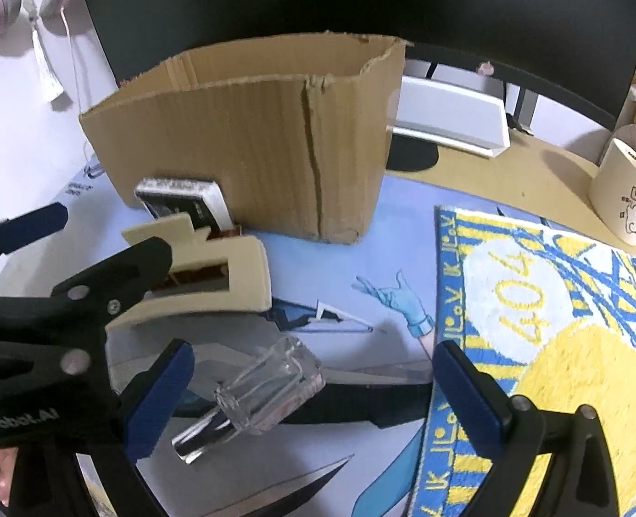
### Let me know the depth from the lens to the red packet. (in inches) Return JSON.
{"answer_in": null}

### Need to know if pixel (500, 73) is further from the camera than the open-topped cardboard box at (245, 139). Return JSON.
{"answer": true}

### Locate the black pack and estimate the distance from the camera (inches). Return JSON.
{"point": [185, 203], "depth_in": 6.1}

